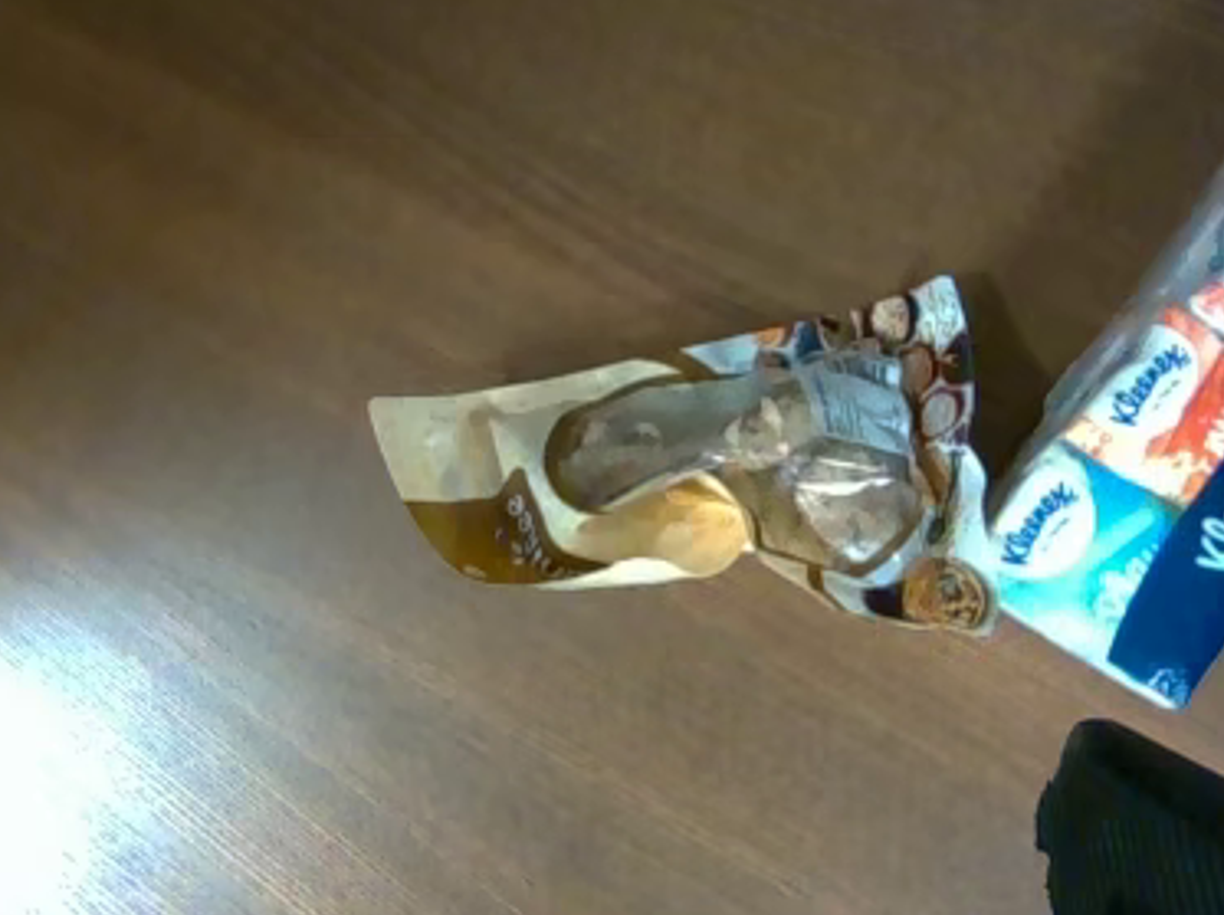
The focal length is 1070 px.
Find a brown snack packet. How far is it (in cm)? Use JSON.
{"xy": [766, 444], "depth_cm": 36.3}
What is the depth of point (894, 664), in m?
0.386
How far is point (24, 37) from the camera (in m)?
0.525
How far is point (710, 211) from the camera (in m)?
0.426
